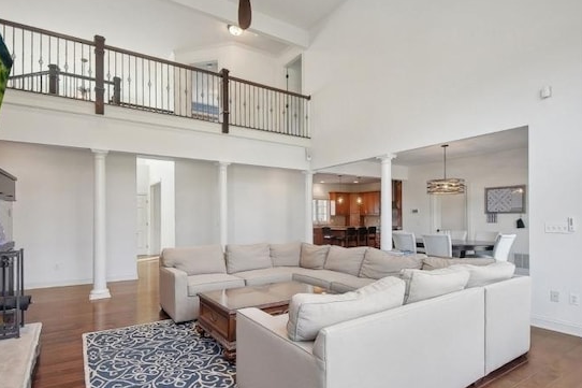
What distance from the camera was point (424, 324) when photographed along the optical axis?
6.60 ft

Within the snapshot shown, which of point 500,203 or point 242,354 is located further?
point 500,203

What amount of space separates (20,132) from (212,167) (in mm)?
3860

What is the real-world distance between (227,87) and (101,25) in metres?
3.48

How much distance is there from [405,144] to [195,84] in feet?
18.0

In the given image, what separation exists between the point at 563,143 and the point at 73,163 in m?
7.36

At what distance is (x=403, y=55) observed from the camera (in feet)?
18.2

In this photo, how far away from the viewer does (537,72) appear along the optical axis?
4.03 metres

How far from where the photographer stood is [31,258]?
546 cm

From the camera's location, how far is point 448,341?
2.19 metres

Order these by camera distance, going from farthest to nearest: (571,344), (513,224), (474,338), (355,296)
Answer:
(513,224), (571,344), (474,338), (355,296)

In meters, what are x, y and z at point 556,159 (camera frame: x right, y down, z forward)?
(2.93, -0.37, 3.86)

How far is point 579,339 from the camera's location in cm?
352

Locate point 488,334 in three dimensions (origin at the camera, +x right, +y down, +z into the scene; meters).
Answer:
(1.49, 1.07, 2.56)

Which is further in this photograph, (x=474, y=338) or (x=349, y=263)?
(x=349, y=263)

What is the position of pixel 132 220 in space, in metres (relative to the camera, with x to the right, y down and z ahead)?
(-3.19, 0.54, 6.41)

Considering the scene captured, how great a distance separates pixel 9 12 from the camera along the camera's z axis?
6.62 m

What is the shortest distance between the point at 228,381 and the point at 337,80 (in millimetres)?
5985

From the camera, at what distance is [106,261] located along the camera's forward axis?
20.0 feet

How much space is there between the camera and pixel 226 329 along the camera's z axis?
2846 mm

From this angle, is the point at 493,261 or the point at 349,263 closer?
the point at 493,261

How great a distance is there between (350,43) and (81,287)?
6792 mm

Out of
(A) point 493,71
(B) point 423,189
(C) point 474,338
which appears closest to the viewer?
(C) point 474,338
